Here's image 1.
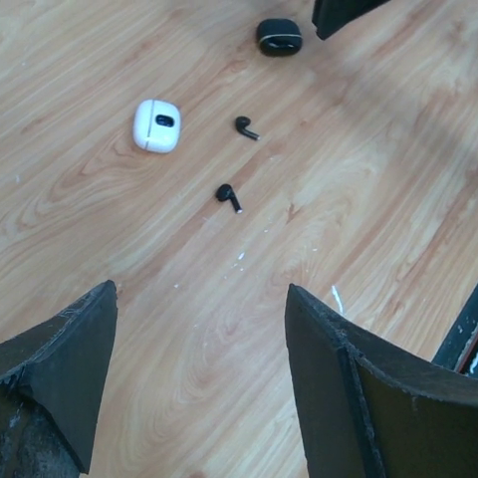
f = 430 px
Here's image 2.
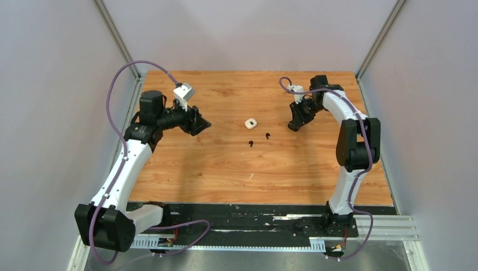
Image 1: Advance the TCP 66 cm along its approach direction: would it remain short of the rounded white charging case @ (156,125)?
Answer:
No
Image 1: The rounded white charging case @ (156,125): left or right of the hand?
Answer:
It's left for the rounded white charging case @ (156,125).
